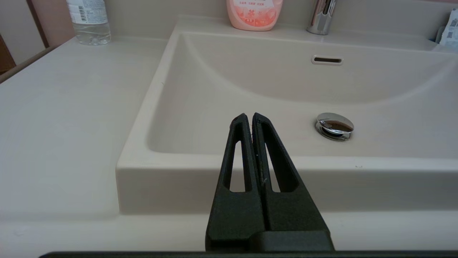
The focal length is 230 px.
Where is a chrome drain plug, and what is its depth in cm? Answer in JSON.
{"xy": [334, 125], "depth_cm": 43.2}
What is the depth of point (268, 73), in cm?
47.7
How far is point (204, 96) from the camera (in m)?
0.419
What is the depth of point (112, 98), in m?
0.336
